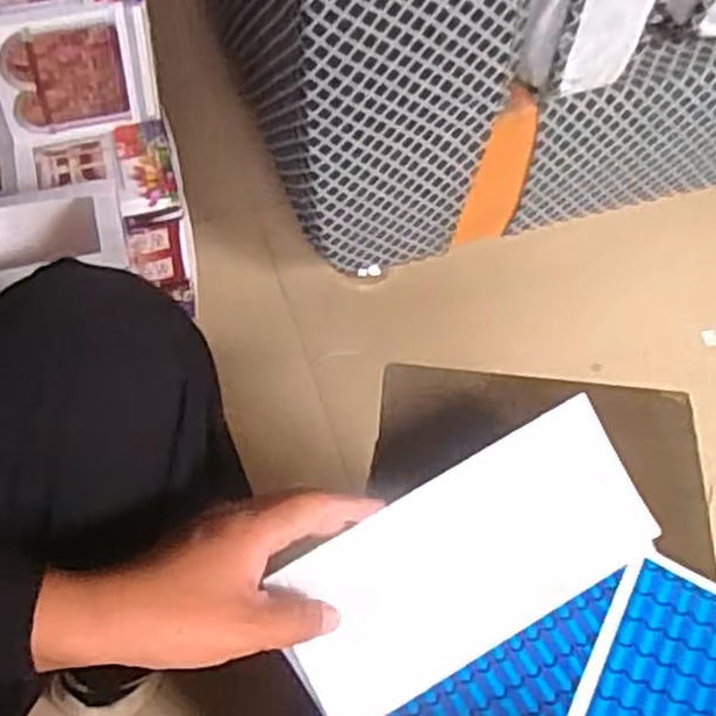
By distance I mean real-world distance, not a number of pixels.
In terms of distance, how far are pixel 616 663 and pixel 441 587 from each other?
0.107m

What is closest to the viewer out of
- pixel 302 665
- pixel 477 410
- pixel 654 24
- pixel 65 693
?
pixel 302 665

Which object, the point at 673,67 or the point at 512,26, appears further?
the point at 673,67

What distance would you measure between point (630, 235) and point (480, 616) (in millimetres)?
739

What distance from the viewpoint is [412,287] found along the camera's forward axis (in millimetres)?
1069

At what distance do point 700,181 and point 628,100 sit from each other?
8.06 inches

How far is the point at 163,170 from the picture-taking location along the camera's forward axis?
2.642 feet

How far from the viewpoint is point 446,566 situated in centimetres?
47.2

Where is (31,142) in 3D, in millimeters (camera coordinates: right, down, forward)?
(-318, -206, 808)

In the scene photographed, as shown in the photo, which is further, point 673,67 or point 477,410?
point 673,67

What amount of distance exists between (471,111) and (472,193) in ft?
0.343

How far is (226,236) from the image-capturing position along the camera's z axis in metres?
1.083

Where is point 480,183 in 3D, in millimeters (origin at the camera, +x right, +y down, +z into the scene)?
(117, -171, 918)

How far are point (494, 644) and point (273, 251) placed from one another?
703mm

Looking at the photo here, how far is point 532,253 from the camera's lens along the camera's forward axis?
1.094 metres

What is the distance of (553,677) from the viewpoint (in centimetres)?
47.0

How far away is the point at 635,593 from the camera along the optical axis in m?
0.502

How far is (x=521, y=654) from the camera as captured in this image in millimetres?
470

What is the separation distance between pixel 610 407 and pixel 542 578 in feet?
0.502

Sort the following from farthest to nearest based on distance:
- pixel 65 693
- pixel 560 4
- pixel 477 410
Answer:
pixel 560 4 → pixel 65 693 → pixel 477 410

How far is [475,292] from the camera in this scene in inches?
42.18

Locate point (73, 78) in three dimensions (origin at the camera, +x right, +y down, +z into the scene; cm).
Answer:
(-26.2, -25.0, 77.1)
